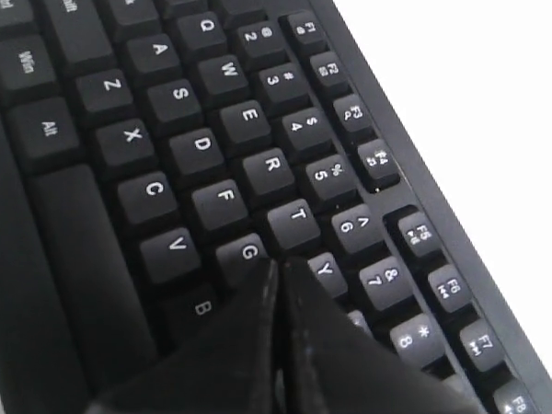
Input: Pick the nearer of the spot at pixel (109, 171) and the spot at pixel (396, 148).
Output: spot at pixel (109, 171)
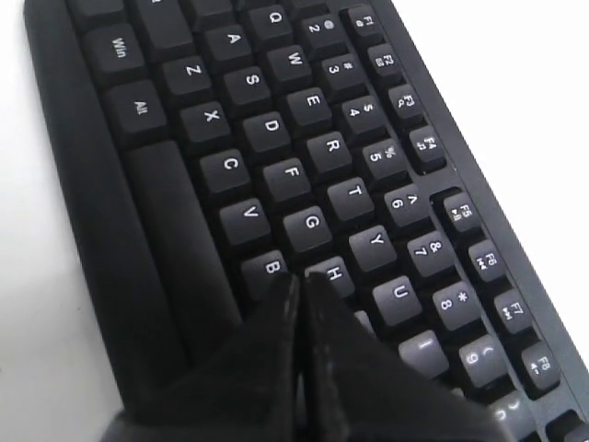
Input: Pick the nearer of the spot at pixel (263, 239) and the spot at pixel (447, 170).
Output: spot at pixel (263, 239)
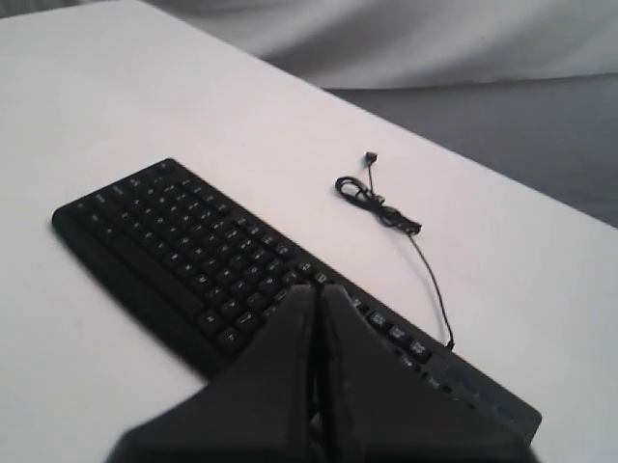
Input: Pick the nearer of the spot at pixel (604, 327) and the spot at pixel (555, 77).
Output: spot at pixel (604, 327)
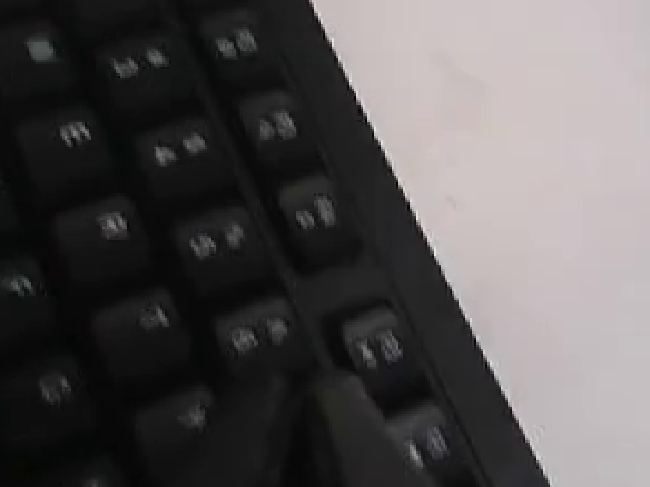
Input: Pick the nearer of the spot at pixel (150, 328) and the spot at pixel (597, 74).
Output: spot at pixel (150, 328)
